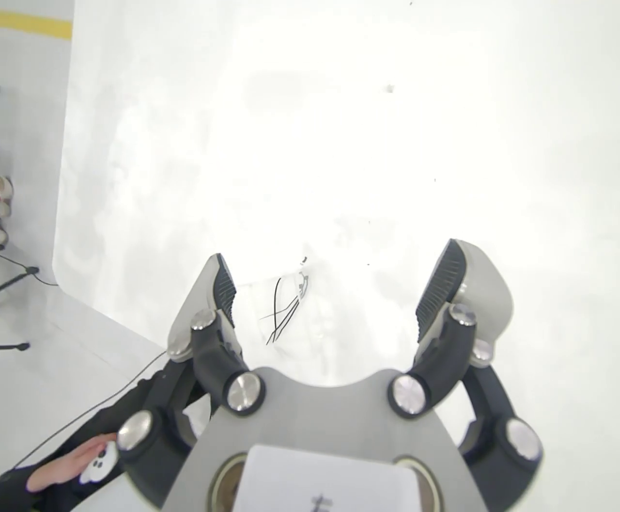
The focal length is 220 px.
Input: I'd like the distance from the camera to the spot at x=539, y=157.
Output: Approximately 0.197 m.
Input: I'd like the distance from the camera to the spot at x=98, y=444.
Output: Approximately 0.508 m.
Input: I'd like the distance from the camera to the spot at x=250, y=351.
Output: Approximately 0.289 m.
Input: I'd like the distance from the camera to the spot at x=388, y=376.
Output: Approximately 0.060 m.
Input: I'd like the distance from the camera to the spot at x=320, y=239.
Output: Approximately 0.254 m.
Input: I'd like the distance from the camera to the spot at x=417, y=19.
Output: Approximately 0.216 m.
